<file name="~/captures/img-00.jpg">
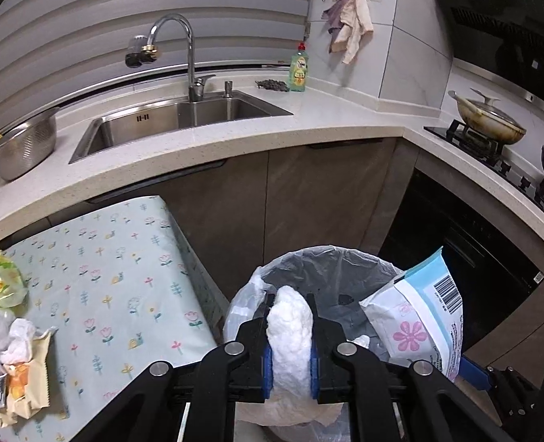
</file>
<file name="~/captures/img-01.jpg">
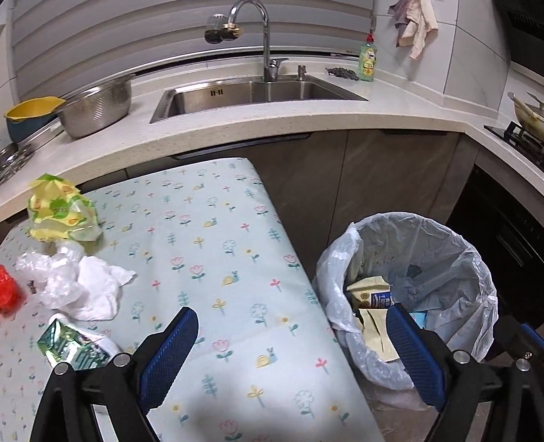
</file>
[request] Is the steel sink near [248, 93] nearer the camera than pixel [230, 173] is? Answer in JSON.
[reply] {"value": false}
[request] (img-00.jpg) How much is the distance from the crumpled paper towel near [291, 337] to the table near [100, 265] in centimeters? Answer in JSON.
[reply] {"value_cm": 32}
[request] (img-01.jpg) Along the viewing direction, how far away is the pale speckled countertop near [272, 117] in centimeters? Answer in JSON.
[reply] {"value_cm": 47}
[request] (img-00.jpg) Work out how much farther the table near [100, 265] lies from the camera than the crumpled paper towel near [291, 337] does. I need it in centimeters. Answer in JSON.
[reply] {"value_cm": 20}
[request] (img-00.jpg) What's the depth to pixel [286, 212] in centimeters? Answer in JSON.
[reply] {"value_cm": 70}
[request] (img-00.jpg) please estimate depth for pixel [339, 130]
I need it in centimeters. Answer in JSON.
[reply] {"value_cm": 59}
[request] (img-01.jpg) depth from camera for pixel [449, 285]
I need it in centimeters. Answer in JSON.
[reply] {"value_cm": 32}
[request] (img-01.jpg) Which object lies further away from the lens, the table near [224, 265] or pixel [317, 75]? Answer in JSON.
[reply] {"value": "pixel [317, 75]"}
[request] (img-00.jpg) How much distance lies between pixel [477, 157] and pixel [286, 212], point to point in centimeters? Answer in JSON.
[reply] {"value_cm": 67}
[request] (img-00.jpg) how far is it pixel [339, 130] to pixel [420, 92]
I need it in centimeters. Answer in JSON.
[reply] {"value_cm": 65}
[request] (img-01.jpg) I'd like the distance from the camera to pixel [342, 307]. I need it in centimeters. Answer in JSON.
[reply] {"value_cm": 22}
